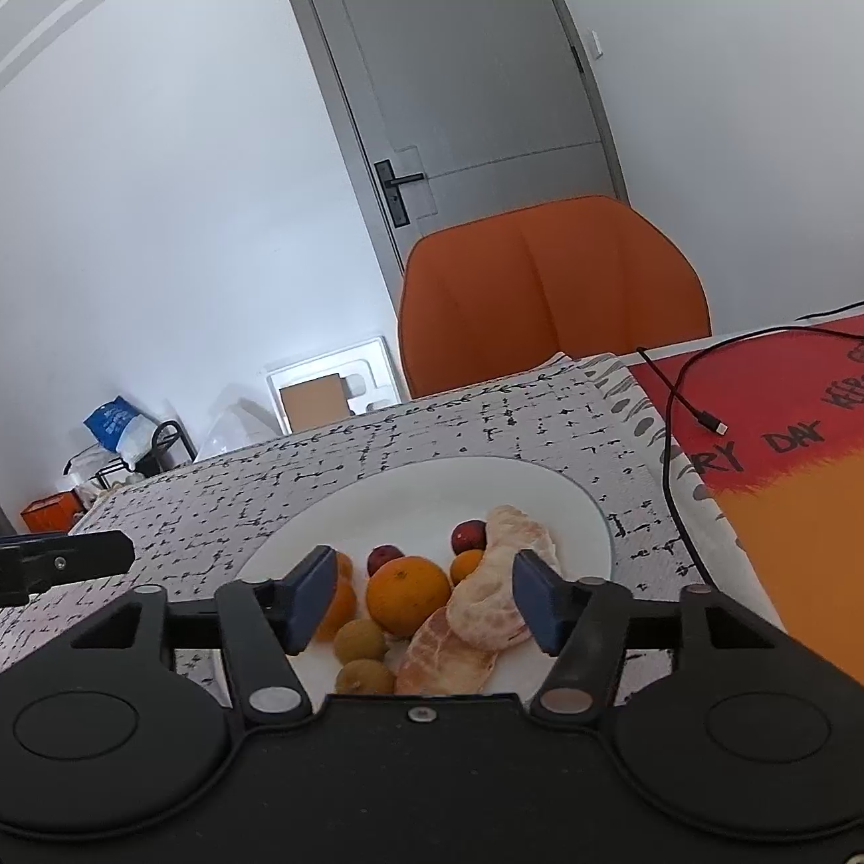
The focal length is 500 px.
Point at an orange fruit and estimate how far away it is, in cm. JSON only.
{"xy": [409, 589], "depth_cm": 22.2}
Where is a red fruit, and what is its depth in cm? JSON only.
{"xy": [468, 535], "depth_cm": 25.7}
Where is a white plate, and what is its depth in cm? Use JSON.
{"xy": [409, 508], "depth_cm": 30.7}
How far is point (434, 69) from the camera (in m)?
1.285
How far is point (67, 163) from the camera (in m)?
1.389
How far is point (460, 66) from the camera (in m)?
1.276
